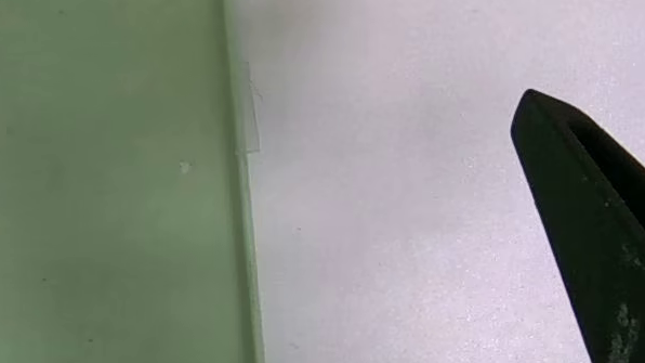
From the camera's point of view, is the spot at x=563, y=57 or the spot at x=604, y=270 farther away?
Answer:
The spot at x=563, y=57.
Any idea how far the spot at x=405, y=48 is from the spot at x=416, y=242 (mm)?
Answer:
65 mm.
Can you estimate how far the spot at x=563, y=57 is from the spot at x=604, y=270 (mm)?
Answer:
153 mm.
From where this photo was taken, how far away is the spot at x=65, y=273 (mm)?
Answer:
236 mm.
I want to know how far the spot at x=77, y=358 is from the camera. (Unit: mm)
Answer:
240 mm.
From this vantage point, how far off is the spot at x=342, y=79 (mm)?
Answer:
239 mm.
